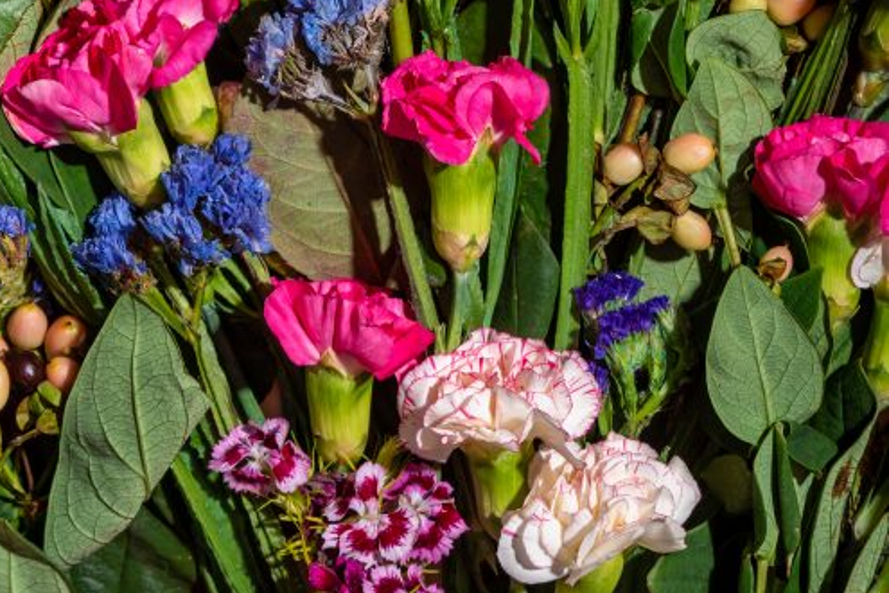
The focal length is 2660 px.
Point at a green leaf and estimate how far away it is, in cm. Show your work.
Position in the image: (119, 430)
Endpoints: (70, 566), (157, 318)
Size in pixels = √((157 - 70)² + (566 - 318)²) = 263 px
Actual size ≈ 5.9 cm
Depth = focal length · actual size / size in pixels = 2660 · 5.9 / 263 = 59.7 cm
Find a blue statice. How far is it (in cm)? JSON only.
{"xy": [329, 33], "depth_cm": 58.3}
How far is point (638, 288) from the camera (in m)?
0.593
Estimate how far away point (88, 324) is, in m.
0.614
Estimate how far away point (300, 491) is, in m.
0.591
